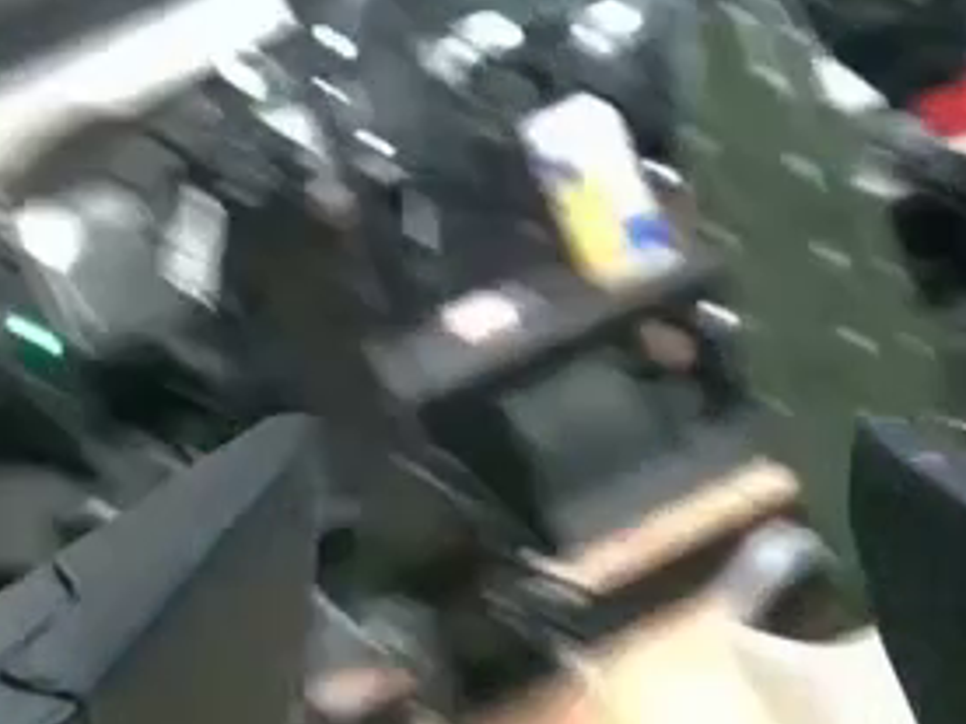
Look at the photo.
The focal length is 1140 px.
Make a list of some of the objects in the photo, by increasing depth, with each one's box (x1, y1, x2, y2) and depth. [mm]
1. black desk: [371, 248, 724, 546]; 1268 mm
2. white yellow bottle: [522, 94, 679, 287]; 1414 mm

